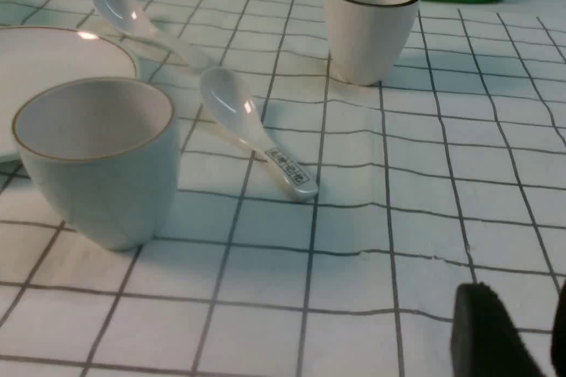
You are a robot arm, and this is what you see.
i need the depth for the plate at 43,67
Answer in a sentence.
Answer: Measured from the camera, the plate at 43,67 is 15.2 in away.
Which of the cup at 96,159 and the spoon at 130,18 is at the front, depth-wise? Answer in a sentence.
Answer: Looking at the cup at 96,159 and the spoon at 130,18, what sits nearer the lens is the cup.
